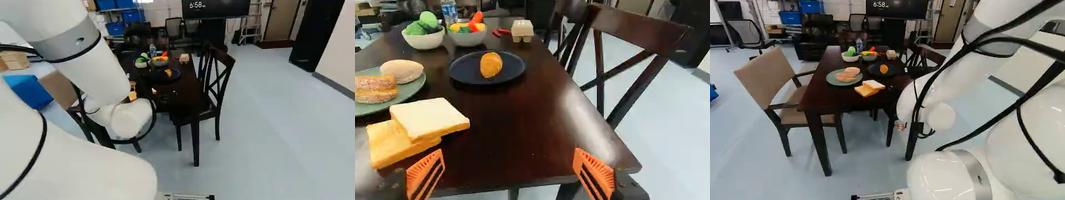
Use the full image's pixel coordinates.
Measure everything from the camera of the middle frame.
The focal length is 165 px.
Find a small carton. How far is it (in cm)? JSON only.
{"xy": [522, 31], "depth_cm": 71.0}
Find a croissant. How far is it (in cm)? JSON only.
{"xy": [491, 65], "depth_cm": 49.2}
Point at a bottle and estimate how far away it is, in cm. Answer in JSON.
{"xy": [448, 7], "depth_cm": 63.5}
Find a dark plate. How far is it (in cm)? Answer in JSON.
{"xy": [461, 78], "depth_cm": 49.1}
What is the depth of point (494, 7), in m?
3.022
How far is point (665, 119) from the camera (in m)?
1.420
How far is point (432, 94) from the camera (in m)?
0.440
